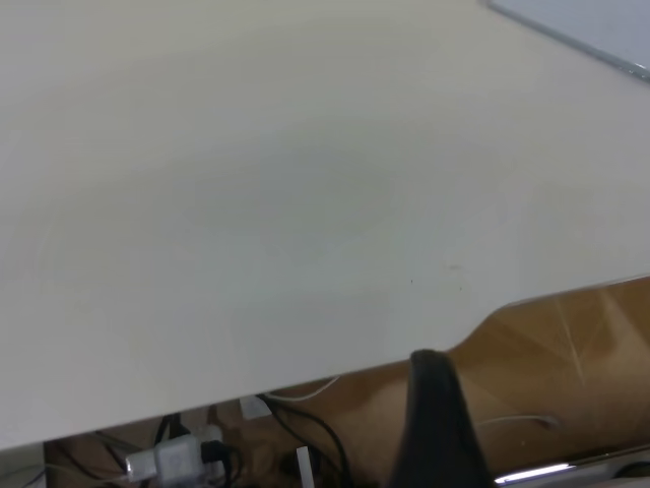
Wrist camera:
* **point-to-point distance the surface at [547, 108]–the surface at [337, 393] (millimetres):** 942
* **more remote of the plug at [183, 458] and the surface at [187, 397]:** plug at [183, 458]
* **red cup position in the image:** Not visible
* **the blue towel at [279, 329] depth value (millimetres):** Not in view
* **straight-line distance the surface at [25, 73] to the surface at [457, 325] (millimetres):** 390
